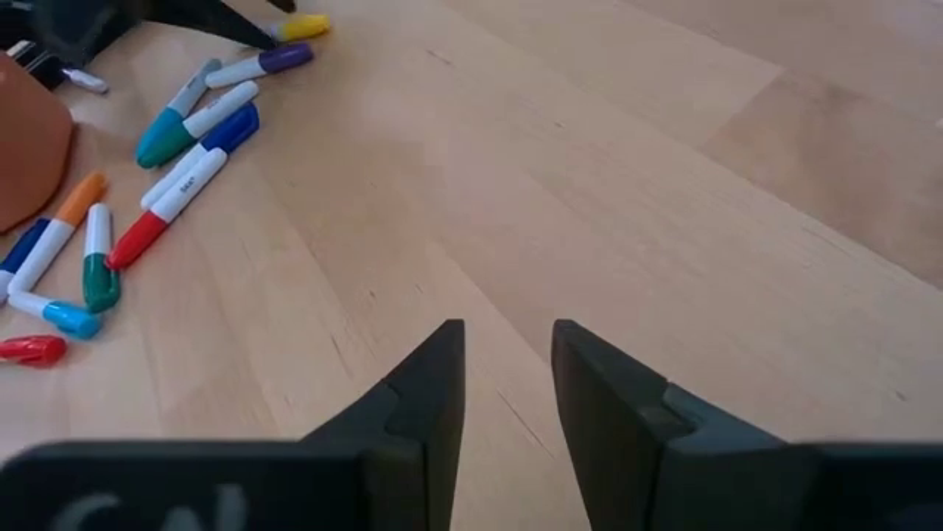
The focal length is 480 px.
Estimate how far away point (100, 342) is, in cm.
24.0
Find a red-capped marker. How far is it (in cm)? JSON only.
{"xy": [34, 351], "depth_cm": 24.0}
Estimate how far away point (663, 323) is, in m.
0.149
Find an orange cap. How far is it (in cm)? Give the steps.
Location: (86, 192)
Edge pixels: (65, 220), (102, 174)
Size in pixels = √((102 - 65)² + (220 - 174)²) = 59 px
Actual size ≈ 3.6 cm
Depth = focal length · actual size / size in pixels = 480 · 3.6 / 59 = 29.3 cm
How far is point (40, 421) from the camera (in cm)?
22.8
